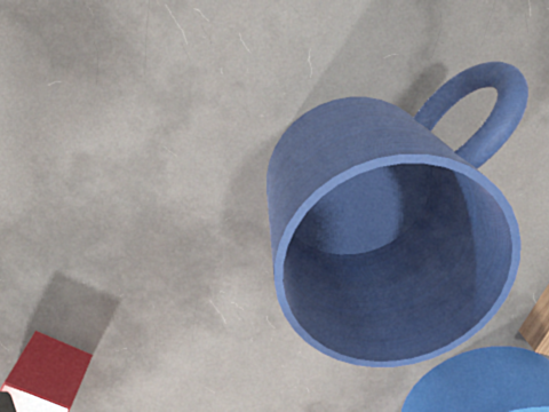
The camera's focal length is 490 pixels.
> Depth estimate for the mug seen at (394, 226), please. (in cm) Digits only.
26.2
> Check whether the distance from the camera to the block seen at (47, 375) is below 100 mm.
no
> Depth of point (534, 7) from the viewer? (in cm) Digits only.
22.3
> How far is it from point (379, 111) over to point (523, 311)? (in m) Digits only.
0.169
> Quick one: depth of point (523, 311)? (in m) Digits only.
0.294
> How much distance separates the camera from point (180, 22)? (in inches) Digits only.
8.6
